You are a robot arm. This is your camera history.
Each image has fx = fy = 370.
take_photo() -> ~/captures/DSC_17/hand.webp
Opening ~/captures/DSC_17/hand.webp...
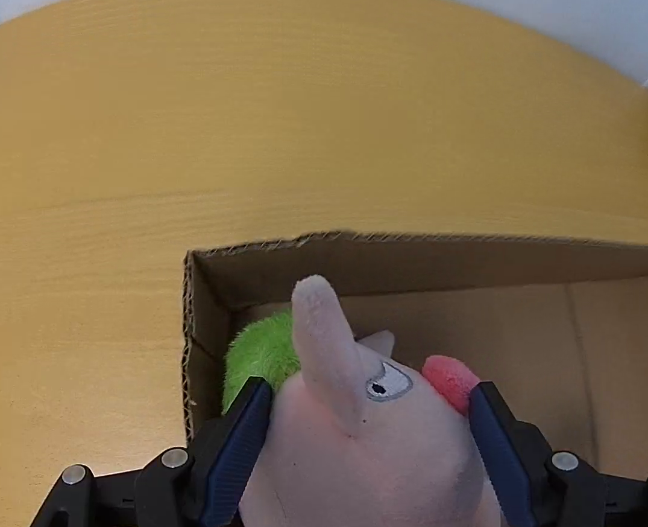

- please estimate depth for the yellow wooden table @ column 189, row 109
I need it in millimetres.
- 264 mm
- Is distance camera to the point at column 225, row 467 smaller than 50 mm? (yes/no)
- No
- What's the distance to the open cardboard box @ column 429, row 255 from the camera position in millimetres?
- 177 mm
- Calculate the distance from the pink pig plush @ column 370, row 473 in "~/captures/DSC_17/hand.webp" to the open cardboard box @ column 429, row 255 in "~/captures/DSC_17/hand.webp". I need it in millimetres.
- 116 mm
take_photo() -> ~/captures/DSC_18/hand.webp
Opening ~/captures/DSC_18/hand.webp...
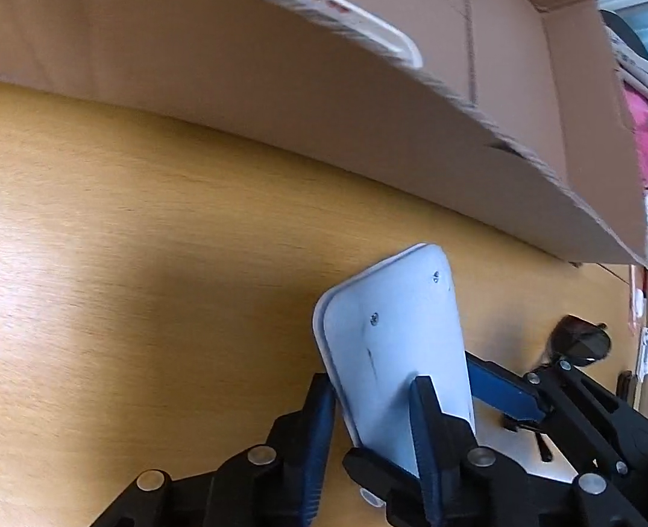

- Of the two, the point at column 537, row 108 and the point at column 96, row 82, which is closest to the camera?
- The point at column 96, row 82
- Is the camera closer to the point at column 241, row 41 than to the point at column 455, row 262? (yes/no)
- Yes
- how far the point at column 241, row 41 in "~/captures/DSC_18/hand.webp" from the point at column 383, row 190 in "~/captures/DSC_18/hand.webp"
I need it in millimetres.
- 112 mm
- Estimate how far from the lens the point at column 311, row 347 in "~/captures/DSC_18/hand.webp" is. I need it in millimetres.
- 137 mm
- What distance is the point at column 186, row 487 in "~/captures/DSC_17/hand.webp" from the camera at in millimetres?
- 69 mm
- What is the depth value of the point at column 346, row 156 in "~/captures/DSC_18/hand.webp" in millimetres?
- 129 mm
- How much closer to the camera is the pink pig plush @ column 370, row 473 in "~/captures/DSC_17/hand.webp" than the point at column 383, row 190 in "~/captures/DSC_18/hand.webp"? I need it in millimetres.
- 76 mm
